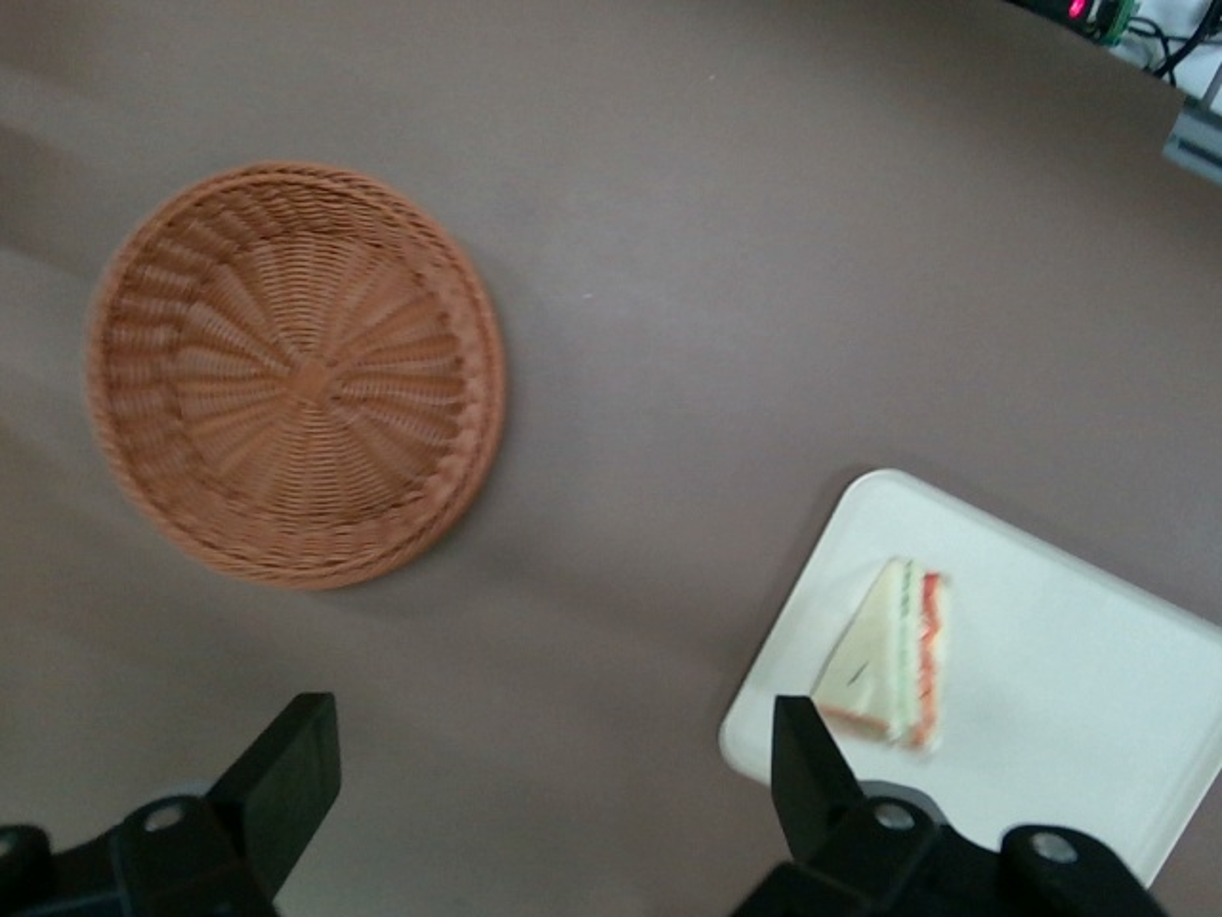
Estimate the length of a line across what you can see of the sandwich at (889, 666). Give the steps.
True size ~ 14.2 cm
Opposite edges: (867, 734), (922, 568)
Apparent size = sqrt((922 - 867)**2 + (734 - 568)**2) = 175 px
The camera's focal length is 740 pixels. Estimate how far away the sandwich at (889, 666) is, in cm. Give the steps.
Distance from the camera = focal length * true size / apparent size = 740 * 14.2 / 175 = 60.0 cm
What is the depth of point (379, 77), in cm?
53.8
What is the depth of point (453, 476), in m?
0.527
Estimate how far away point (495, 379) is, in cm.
51.0
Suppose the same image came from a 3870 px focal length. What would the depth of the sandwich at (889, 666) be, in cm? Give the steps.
Distance from the camera = focal length * true size / apparent size = 3870 * 14.2 / 175 = 314.0 cm
